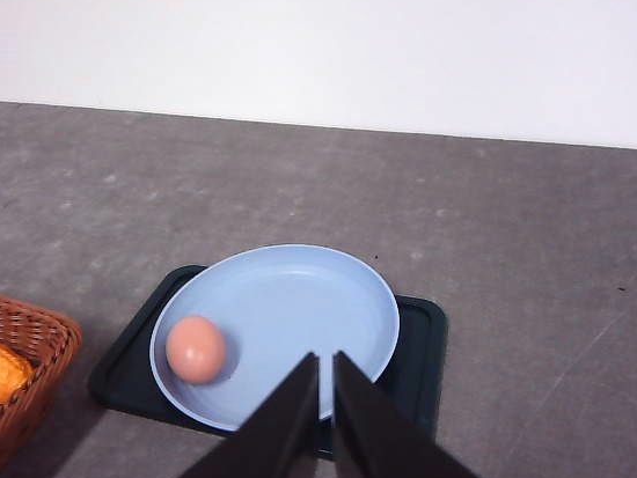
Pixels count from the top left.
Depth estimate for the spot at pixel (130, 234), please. Approximately 580 mm.
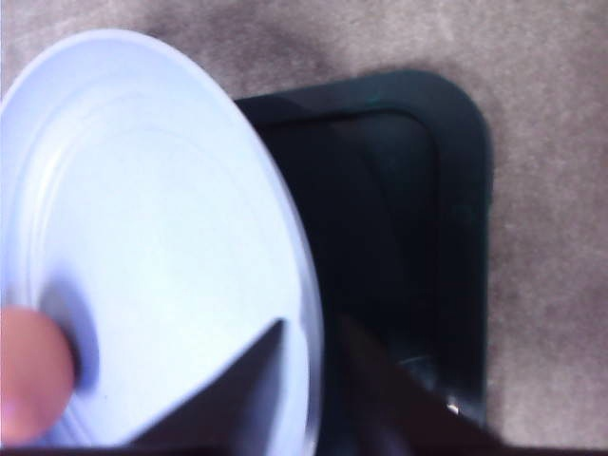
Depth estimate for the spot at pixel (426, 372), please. Approximately 122 mm.
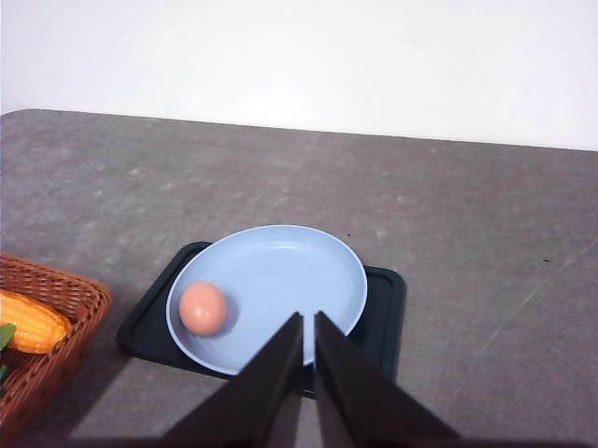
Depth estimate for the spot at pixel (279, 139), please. Approximately 750 mm.
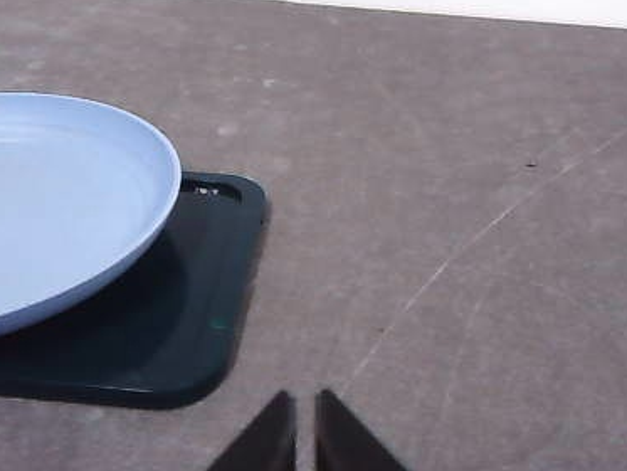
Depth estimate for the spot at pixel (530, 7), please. Approximately 695 mm.
